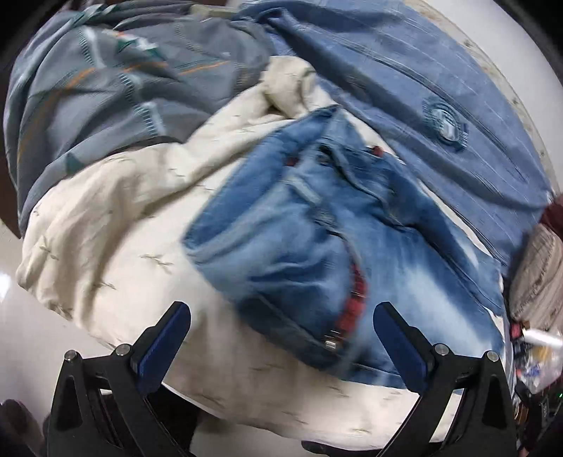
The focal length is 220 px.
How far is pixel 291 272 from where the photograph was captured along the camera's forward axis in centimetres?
16.6

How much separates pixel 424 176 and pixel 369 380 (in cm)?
47.8

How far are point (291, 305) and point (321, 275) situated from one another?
38 mm

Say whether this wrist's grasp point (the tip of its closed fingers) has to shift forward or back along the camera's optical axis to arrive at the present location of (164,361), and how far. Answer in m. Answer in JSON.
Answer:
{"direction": "back", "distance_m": 0.058}

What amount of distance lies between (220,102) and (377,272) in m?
0.30

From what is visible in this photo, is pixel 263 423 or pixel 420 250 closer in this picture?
pixel 263 423

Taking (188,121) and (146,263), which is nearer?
(146,263)

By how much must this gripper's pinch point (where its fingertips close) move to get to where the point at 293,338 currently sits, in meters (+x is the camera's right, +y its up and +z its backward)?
(0.010, -0.036, -0.016)

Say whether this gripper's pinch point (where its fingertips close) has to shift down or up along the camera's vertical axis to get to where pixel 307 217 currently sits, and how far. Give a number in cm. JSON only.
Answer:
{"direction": "up", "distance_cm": 5.7}

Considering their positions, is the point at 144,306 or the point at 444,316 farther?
the point at 444,316

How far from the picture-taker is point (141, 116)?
16.2cm

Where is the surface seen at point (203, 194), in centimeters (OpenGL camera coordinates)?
(-8.4, 5.1, -22.1)

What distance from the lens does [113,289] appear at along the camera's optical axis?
0.478ft

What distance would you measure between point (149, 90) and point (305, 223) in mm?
230

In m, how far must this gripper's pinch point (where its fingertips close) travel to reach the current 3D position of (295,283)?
0.04

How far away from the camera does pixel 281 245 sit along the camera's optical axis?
174 mm

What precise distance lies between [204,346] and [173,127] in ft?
0.75

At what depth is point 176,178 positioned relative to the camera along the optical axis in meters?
0.19

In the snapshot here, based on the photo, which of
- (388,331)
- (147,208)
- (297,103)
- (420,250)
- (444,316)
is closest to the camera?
(388,331)

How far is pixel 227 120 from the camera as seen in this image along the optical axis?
27.2 cm

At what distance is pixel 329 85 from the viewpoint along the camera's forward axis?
1.262ft

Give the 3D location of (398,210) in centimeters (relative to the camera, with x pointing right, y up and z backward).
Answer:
(16.3, 4.3, -26.6)

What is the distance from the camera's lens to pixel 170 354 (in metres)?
0.08

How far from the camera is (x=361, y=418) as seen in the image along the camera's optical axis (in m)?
0.15

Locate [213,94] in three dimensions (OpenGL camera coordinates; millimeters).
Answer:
(-95, 208, -242)

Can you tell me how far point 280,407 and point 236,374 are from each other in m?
0.05

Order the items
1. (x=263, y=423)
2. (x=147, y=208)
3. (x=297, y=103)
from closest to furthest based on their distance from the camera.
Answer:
(x=263, y=423)
(x=147, y=208)
(x=297, y=103)
